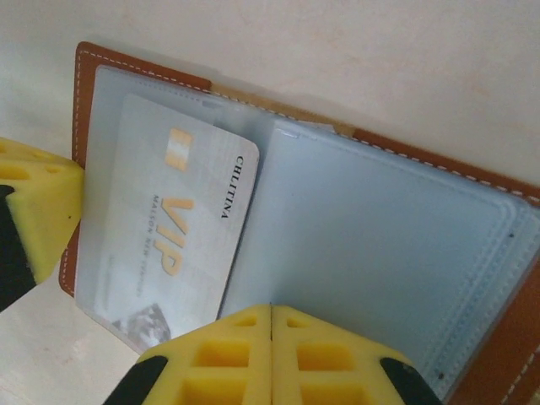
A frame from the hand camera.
Operator: Where along the depth axis is pixel (47, 191), counting from the camera? No need to be exact. Answer in a sentence.
Robot: Looking through the camera, pixel (47, 191) is about 10 cm away.
Operator: Would you say the card holder at (379, 245) sits under 16 cm away from the camera? (Y/N)
Robot: Y.
Operator: Which object has the greater depth, pixel (175, 310) or pixel (465, 96)? Answer in a sentence.
Robot: Of the pair pixel (175, 310) and pixel (465, 96), the one farther out is pixel (175, 310).
Operator: Which of these is closer to the viewer: pixel (152, 27) or pixel (342, 28)? Answer in a sentence.
Robot: Of pixel (152, 27) and pixel (342, 28), nearest the camera position is pixel (342, 28).
